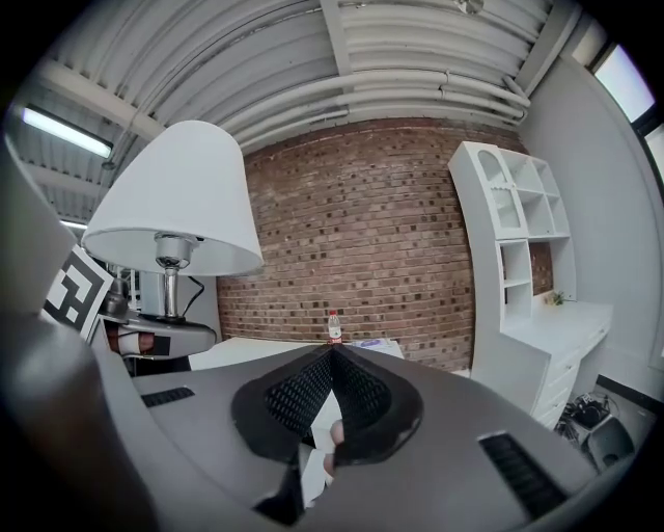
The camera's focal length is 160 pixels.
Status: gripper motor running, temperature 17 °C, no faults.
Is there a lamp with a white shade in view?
Yes, there is.
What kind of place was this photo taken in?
It is an indoor room with a brick wall and an exposed ceiling with pipes.
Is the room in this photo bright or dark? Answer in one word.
Bright
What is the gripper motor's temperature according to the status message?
The gripper motor's temperature is 17 °C.
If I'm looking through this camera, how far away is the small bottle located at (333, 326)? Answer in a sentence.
It's 80.6 cm away.
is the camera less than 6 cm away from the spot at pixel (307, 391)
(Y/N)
N
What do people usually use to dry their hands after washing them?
A towel
